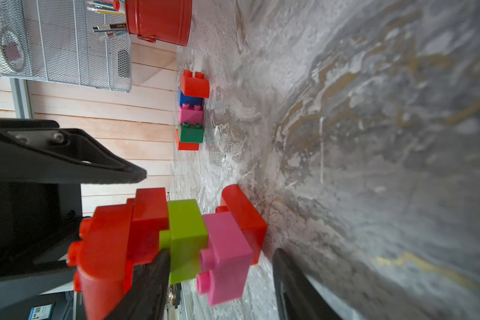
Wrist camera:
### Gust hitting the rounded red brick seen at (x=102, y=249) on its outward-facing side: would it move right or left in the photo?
right

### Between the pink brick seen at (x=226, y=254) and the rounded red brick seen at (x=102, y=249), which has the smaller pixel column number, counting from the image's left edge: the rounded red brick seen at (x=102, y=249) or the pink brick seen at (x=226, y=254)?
the rounded red brick

